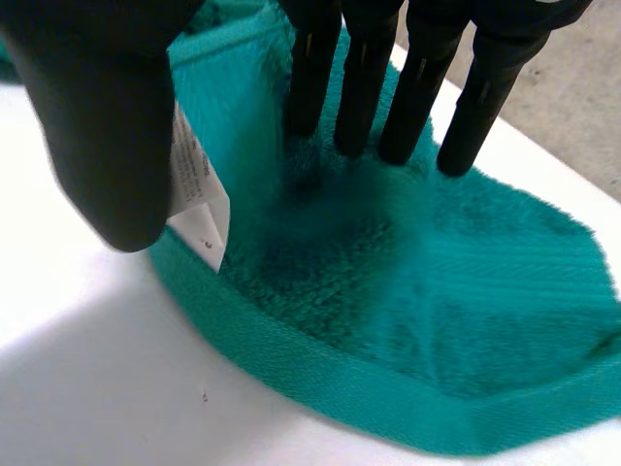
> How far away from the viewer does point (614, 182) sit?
About 55.7 cm.
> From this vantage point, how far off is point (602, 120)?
About 54.1 cm.
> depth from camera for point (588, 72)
About 53.2 cm.
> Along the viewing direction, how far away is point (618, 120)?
About 53.1 cm.
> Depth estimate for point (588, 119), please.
About 54.9 cm.
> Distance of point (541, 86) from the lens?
About 56.7 cm.
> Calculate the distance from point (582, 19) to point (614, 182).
About 23.3 cm.
